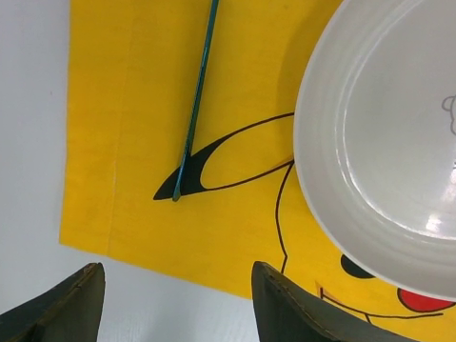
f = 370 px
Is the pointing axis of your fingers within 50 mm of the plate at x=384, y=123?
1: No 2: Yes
1
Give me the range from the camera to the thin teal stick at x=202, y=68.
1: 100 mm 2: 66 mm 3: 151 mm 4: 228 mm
4
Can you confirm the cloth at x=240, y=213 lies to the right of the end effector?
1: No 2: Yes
2
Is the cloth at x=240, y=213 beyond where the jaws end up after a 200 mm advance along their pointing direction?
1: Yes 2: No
2
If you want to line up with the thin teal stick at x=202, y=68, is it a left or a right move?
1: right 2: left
1
